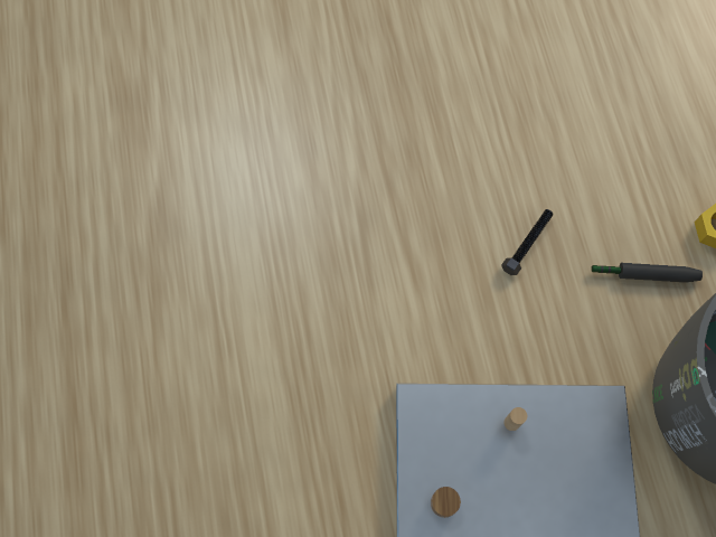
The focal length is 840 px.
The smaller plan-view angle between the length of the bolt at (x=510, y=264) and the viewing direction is 37°.
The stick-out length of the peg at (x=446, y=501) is 0.009 m.
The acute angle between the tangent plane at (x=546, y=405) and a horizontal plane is 0°.
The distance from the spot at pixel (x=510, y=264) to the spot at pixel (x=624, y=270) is 0.055 m.
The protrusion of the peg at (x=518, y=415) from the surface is 0.017 m.
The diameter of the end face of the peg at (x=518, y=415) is 0.007 m.
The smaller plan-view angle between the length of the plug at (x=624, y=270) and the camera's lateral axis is 4°.
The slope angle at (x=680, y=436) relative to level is 85°.
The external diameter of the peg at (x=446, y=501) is 0.012 m.
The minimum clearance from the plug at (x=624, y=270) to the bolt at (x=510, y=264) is 0.028 m.
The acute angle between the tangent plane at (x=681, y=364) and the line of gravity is 2°.
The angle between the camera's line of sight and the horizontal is 70°.
